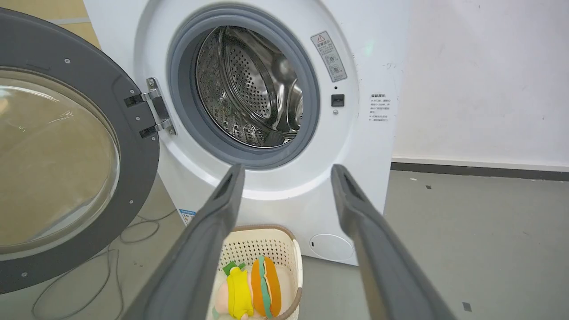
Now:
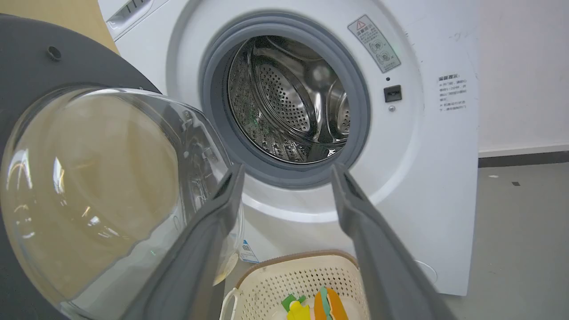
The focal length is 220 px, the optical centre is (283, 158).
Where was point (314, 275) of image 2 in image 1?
[255, 246]
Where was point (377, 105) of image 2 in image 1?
[324, 107]
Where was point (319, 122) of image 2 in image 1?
[279, 111]
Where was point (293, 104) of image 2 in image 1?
[257, 90]
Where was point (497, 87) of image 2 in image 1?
[428, 107]
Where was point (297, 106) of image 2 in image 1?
[261, 92]
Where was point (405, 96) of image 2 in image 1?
[346, 104]
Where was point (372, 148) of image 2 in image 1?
[317, 142]
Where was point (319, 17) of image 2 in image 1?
[288, 23]
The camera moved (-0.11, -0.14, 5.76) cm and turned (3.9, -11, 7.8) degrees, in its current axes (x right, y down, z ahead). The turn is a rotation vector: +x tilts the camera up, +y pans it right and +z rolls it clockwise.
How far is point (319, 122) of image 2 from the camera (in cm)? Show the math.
In image 1: (279, 111)
Lens distortion: small
Without the rotation = (279, 111) rotated by (-3.9, 11, -7.8) degrees = (316, 124)
Disparity in x = 316 - 319 = -3 px, too small to triangulate
Depth by eye ≈ 78.4 cm
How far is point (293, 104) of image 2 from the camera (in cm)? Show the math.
In image 1: (257, 90)
Lens distortion: small
Without the rotation = (257, 90) rotated by (-3.9, 11, -7.8) degrees = (292, 108)
Disparity in y = 108 - 104 = 4 px, too small to triangulate
Depth by eye ≈ 78.9 cm
